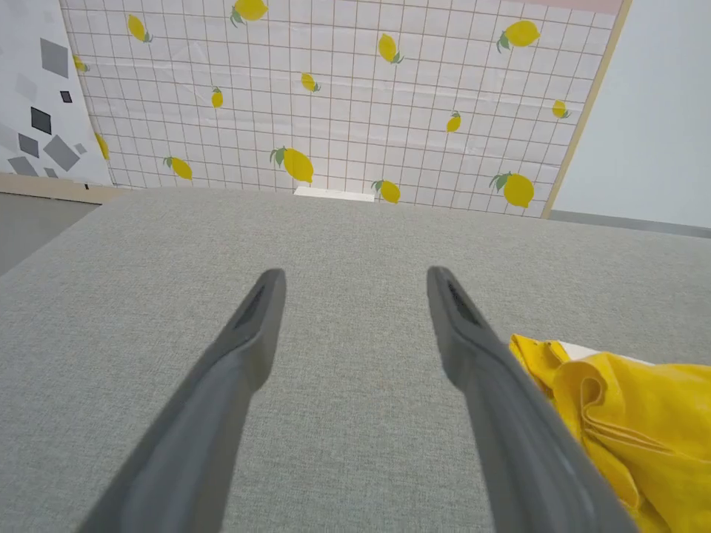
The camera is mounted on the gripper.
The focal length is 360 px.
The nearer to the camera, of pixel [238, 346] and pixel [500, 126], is pixel [238, 346].
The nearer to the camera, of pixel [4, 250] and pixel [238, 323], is pixel [238, 323].
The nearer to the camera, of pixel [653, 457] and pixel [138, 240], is pixel [653, 457].
